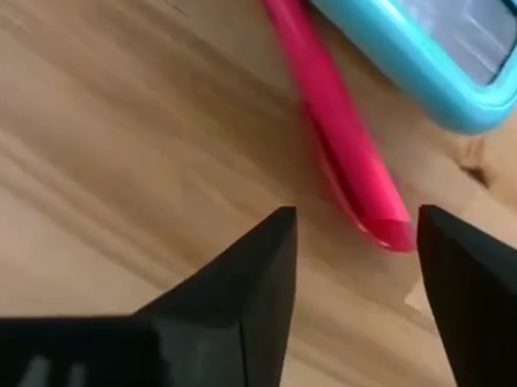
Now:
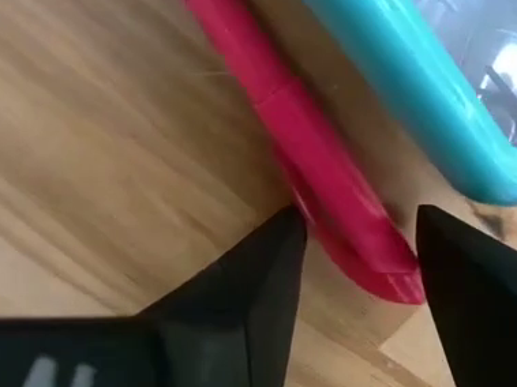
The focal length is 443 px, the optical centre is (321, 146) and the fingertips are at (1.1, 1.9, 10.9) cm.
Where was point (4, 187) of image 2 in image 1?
[74, 189]
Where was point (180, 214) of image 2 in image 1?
[227, 198]
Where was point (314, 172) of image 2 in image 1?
[332, 141]
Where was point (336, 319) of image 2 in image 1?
[363, 277]
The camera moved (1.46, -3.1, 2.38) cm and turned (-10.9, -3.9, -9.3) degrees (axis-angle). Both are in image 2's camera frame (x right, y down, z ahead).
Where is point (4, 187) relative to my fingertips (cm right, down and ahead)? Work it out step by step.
In image 1: (74, 189)
Lens distortion: small
Without the rotation = (74, 189) rotated by (10.9, 3.9, 9.3) degrees = (113, 68)
Parallax in y = 68 − 187 = -119 px
Pixels from centre = 68 − 146 = -78 px
Depth = (focal length × move down − pixels from centre × move ahead) / parallax = (443 × (-3.1) − (-78) × 2.38) / (-119) = (-1373.3 − (-185.64)) / (-119) = -1187.66 / (-119) = 10.0 cm
Right of the camera = (x − centre x) × depth / focal length = (4 − 321) × 10.0 / 443 = -7.2 cm
Down from the camera = (y − centre y) × depth / focal length = (187 − 146) × 10.0 / 443 = 0.9 cm
From the fingertips = (right, down, depth) − fingertips = (-7.2, 0.9, 10.0) − (1.1, 1.9, 10.9) = (-8.3, -1.0, -0.9) cm
Between the fingers? no
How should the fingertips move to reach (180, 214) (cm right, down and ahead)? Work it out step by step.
In image 1: (227, 198)
Lens distortion: small
Without the rotation = (227, 198) rotated by (10.9, 3.9, 9.3) degrees = (258, 100)
Parallax in y = 100 − 214 = -114 px
Pixels from centre = 100 − 146 = -46 px
Depth = (focal length × move down − pixels from centre × move ahead) / parallax = (443 × (-3.1) − (-46) × 2.38) / (-114) = (-1373.3 − (-109.48)) / (-114) = -1263.82 / (-114) = 11.1 cm
Right of the camera = (x − centre x) × depth / focal length = (180 − 321) × 11.1 / 443 = -3.5 cm
Down from the camera = (y − centre y) × depth / focal length = (214 − 146) × 11.1 / 443 = 1.7 cm
From the fingertips = (right, down, depth) − fingertips = (-3.5, 1.7, 11.1) − (1.1, 1.9, 10.9) = (-4.6, -0.2, 0.2) cm
Between the fingers? maybe
